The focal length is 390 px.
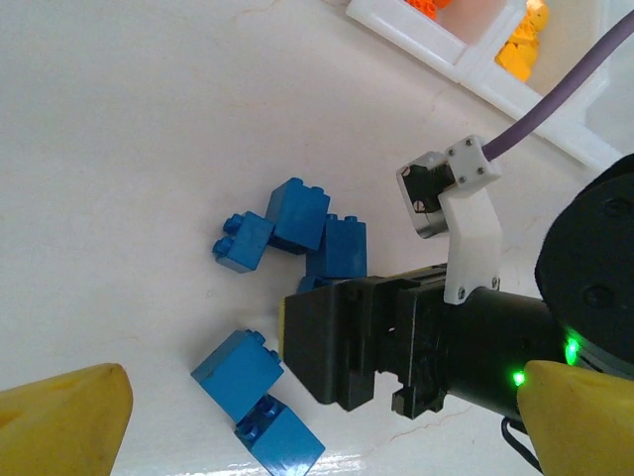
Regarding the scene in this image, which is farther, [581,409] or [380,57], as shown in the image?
[380,57]

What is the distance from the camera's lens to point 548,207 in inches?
16.56

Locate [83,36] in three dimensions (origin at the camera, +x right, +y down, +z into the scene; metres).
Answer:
(-0.142, -0.122, 0.234)

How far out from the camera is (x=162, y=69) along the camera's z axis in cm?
25.3

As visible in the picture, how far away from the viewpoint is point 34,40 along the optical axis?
22.2 centimetres

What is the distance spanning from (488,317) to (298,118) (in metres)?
0.200

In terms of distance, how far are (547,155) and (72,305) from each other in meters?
0.469

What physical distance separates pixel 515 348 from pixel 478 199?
0.070 m

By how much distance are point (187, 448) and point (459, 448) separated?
0.220 metres

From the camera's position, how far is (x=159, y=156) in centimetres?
24.5

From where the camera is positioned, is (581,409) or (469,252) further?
(469,252)

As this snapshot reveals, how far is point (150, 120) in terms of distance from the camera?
245 mm

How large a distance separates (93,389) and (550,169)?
18.89 inches

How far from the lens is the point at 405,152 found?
0.338m

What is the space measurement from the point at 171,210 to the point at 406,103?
22.5cm

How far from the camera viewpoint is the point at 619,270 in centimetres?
9.5

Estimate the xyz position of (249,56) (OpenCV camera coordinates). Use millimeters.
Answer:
(-50, -132, 283)

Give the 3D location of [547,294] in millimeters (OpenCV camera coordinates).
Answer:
(61, 15, 102)

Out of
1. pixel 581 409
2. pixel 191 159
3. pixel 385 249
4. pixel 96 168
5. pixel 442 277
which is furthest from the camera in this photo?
pixel 385 249

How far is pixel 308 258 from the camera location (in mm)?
275

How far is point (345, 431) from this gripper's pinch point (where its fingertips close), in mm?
210

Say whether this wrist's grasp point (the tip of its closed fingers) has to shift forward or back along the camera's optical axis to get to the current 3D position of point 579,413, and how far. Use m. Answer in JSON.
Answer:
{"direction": "back", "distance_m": 0.020}

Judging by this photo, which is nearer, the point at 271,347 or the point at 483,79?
the point at 271,347

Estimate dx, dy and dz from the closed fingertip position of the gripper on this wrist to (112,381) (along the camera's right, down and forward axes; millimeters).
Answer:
(-48, -2, -6)

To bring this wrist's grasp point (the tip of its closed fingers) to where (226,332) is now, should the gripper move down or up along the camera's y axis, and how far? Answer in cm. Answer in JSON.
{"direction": "down", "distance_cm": 2.6}

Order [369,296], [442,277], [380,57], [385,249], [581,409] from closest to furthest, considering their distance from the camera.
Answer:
[581,409] < [369,296] < [442,277] < [385,249] < [380,57]

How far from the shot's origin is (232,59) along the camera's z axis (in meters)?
0.277
